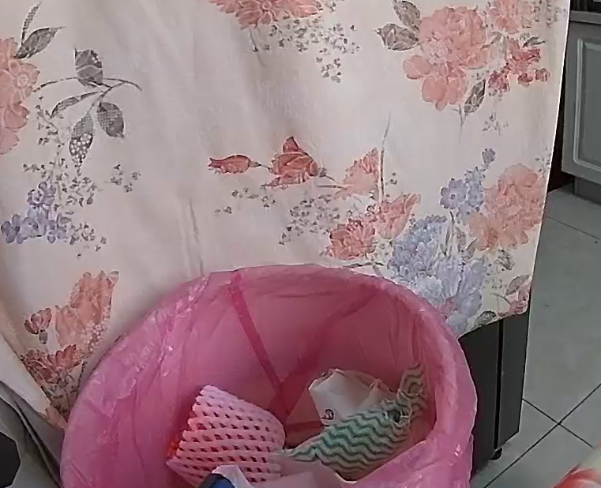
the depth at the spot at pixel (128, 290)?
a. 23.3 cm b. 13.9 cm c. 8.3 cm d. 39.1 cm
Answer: d
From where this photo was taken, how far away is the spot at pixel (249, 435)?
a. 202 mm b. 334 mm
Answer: b
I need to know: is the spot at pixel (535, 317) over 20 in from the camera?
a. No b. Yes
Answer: b
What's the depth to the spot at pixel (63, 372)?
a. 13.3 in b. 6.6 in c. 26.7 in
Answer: a
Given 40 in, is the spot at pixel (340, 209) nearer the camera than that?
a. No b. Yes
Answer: b
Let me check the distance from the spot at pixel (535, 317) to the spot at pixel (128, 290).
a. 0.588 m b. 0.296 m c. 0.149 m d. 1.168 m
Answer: d
